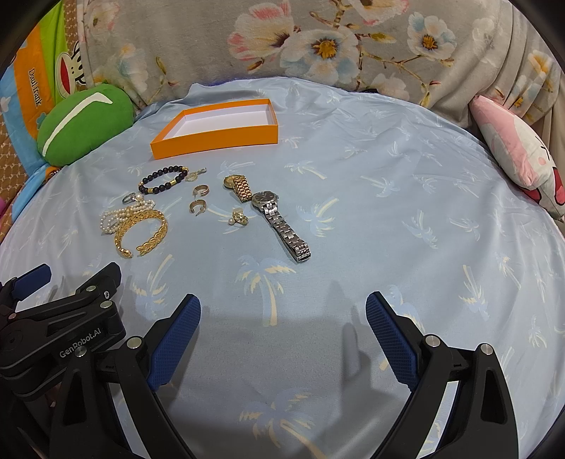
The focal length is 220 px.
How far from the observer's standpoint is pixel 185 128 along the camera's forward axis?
0.39m

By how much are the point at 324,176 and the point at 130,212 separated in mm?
223

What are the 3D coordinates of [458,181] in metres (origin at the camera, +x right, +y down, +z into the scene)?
(0.289, -0.093, 0.267)

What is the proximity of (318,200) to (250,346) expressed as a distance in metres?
0.15

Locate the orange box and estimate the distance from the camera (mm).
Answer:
(215, 139), 295 mm

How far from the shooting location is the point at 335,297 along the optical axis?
141 millimetres

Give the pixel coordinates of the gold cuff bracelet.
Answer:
(141, 230)

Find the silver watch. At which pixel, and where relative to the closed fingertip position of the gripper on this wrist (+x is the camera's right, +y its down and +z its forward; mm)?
(279, 219), offset (-5, -52, 59)

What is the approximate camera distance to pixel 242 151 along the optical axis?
295 millimetres

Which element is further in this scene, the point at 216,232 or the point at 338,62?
the point at 338,62

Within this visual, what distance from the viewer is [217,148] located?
0.31m

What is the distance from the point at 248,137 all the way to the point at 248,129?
0.045ft

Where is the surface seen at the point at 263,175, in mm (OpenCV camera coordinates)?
(-24, -72, 247)

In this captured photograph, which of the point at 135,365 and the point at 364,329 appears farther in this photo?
the point at 364,329

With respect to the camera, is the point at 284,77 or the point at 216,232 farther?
the point at 284,77

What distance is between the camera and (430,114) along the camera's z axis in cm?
46.5

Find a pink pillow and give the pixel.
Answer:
(519, 155)

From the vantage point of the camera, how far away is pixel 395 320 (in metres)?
0.08

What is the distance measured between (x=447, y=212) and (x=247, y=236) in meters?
0.23

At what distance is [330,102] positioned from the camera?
428 millimetres

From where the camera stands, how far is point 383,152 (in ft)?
0.97
